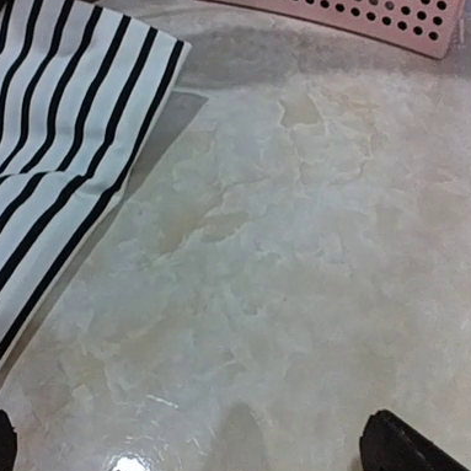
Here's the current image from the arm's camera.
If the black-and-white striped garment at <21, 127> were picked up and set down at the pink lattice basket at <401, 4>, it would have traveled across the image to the right.
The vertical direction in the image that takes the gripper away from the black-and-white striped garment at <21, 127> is down.
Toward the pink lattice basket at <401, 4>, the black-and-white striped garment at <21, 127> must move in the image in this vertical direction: up.
